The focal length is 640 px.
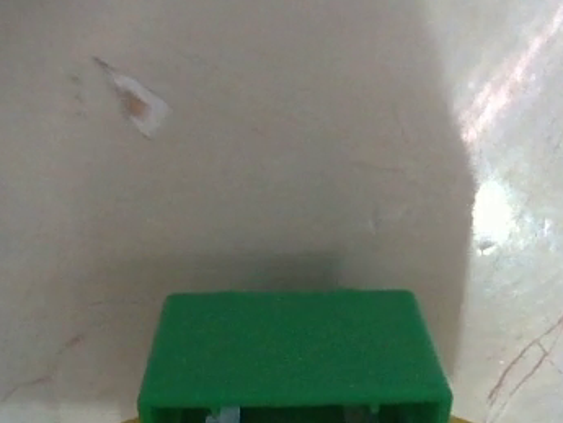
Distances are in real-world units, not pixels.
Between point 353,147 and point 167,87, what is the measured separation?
25 mm

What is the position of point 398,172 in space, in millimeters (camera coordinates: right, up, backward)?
(16, 5, -87)

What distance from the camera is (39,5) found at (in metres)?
0.076

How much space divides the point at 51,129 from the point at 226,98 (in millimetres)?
23

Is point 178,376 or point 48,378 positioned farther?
point 48,378

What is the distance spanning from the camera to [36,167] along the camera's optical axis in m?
0.085

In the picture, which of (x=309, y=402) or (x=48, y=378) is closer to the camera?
(x=309, y=402)

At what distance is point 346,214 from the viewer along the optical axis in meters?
0.089

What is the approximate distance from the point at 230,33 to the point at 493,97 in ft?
0.113

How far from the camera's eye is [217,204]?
8.8 centimetres

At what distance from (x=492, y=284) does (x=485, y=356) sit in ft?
0.043

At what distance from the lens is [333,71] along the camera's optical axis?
80 mm

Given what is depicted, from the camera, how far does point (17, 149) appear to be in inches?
3.31

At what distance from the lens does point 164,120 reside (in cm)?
8.3

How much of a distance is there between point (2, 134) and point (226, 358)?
0.135ft

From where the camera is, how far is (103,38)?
0.078 metres

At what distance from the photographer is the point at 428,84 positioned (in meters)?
0.081

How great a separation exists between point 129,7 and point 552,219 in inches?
2.50

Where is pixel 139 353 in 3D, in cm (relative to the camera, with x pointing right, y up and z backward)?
(-2.2, -2.2, -9.9)

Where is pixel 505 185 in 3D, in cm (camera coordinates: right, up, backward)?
(3.1, 0.4, -8.8)
